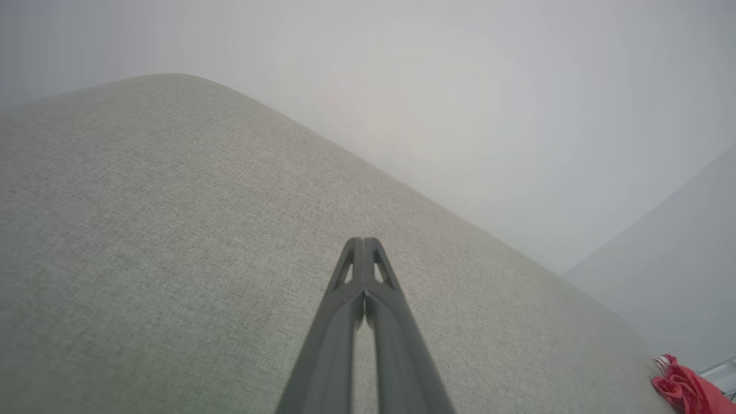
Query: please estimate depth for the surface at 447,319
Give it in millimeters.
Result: That's 252 millimeters.
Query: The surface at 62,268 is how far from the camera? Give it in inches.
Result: Roughly 6.0 inches from the viewpoint.
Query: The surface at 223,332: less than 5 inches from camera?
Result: no
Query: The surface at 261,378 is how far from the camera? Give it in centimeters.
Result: Estimated at 16.3 centimeters.
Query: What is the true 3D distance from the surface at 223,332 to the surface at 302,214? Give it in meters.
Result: Roughly 0.124 meters in a straight line.
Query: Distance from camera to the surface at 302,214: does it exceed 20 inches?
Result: no
